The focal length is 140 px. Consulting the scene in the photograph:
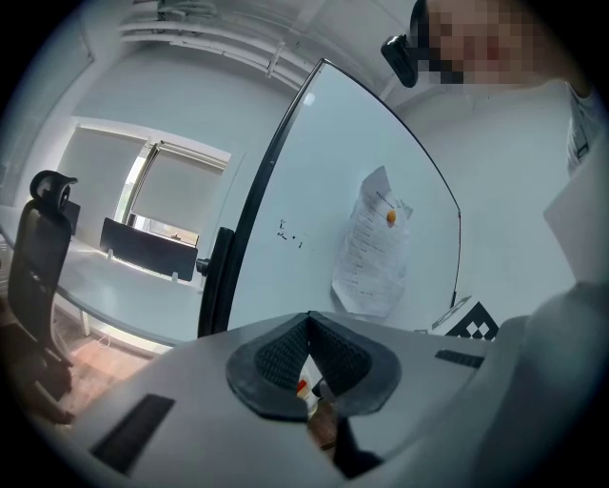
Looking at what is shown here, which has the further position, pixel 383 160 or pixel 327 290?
pixel 383 160

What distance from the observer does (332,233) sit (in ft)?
0.796

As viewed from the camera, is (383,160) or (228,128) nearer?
(383,160)

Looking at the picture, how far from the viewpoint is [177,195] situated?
93.2 cm

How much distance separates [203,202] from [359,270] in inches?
51.07

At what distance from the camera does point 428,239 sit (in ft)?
1.344

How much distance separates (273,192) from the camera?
0.202 metres

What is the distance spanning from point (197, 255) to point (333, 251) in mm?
1109

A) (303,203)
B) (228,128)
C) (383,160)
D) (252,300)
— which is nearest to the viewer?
(252,300)

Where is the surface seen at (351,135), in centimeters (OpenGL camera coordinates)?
(10.1, 23.8, -26.8)

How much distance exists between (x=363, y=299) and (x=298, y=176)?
264 mm

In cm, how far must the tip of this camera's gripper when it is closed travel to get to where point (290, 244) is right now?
11.9

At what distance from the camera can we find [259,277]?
0.194 m

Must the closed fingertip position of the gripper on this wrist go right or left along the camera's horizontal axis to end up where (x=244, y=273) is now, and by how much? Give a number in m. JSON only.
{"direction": "left", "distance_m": 0.093}

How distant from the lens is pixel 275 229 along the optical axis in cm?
20.4

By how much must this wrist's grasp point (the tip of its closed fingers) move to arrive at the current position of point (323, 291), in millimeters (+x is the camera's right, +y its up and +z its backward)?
(21, -28, -126)

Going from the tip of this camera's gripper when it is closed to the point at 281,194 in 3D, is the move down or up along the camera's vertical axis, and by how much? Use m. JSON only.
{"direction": "up", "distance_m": 0.126}

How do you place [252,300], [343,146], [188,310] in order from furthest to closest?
1. [188,310]
2. [343,146]
3. [252,300]

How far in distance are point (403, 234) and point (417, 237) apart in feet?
0.293

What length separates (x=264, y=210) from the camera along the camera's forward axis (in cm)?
19.7

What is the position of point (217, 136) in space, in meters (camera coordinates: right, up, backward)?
(-0.737, 0.888, -0.923)

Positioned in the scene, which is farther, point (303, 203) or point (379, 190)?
point (379, 190)

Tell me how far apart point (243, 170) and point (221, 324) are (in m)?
1.199

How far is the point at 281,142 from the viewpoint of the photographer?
204 millimetres

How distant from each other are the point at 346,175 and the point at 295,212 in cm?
13.3

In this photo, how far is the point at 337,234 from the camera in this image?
247 mm

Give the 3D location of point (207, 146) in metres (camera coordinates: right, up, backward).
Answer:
(-0.792, 0.784, -0.898)
